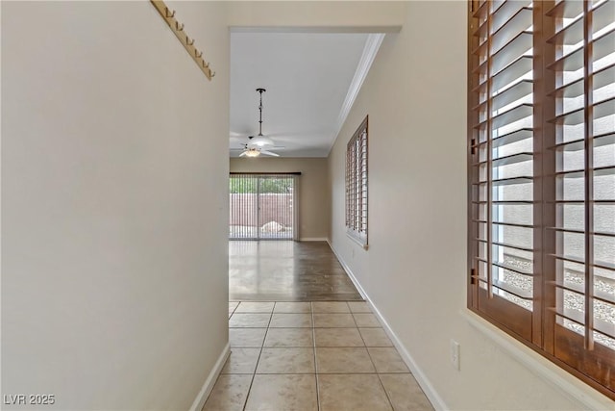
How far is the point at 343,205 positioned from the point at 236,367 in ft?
13.4

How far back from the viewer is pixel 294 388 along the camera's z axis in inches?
73.4

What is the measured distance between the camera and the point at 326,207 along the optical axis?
31.4 feet

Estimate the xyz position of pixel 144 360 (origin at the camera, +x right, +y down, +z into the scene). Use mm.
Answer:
(-578, 549, 1077)

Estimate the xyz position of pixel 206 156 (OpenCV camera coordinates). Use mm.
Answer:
(-590, -285, 1767)

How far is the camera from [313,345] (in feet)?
7.96

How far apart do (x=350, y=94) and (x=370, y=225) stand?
2029 mm

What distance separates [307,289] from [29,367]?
354 cm

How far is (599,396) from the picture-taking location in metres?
0.76

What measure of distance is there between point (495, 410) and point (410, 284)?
3.18 ft

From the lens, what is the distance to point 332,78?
3.84 meters

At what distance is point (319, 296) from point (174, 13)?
3.17 meters

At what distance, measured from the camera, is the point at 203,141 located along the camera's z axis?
171cm

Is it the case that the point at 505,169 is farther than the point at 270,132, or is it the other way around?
the point at 270,132

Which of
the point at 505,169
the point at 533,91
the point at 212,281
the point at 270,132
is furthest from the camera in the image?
the point at 270,132

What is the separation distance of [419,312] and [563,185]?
50.7 inches

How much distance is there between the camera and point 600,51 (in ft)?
2.49

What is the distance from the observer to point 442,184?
5.37 ft

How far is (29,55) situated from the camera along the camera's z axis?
0.65 meters

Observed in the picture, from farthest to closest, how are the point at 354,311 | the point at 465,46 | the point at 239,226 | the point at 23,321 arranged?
1. the point at 239,226
2. the point at 354,311
3. the point at 465,46
4. the point at 23,321

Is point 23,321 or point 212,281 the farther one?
point 212,281

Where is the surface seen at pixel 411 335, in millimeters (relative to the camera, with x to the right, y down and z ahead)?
(710, 884, 2066)

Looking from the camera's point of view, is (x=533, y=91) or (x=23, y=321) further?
(x=533, y=91)
